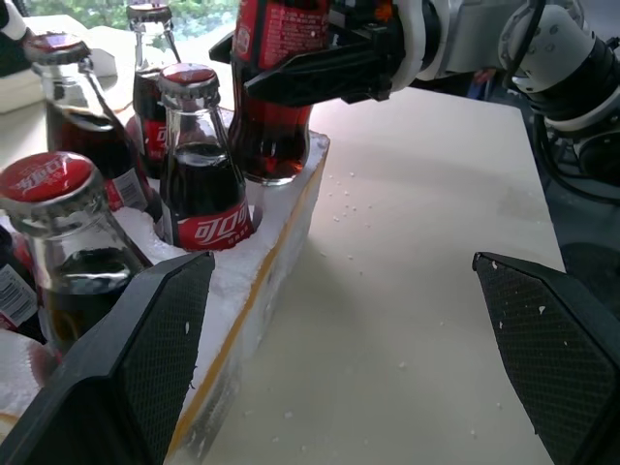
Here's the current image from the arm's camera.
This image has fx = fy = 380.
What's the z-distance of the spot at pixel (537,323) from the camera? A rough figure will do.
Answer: Approx. 0.08 m
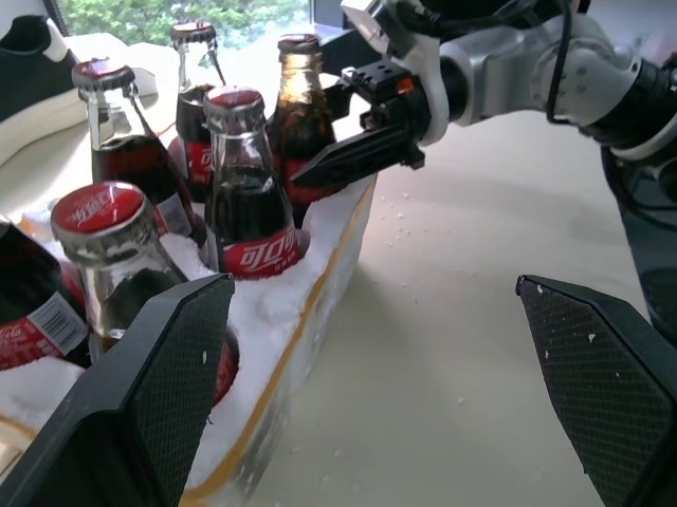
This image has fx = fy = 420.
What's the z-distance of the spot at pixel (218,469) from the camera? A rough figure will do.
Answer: Approx. 0.15 m
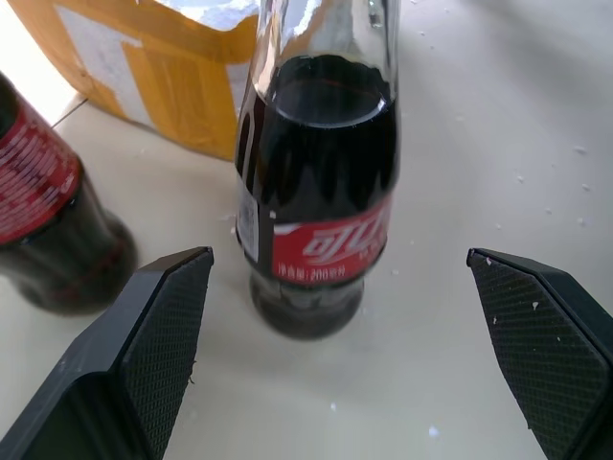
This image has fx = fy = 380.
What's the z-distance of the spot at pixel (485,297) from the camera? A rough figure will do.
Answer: Approx. 0.10 m
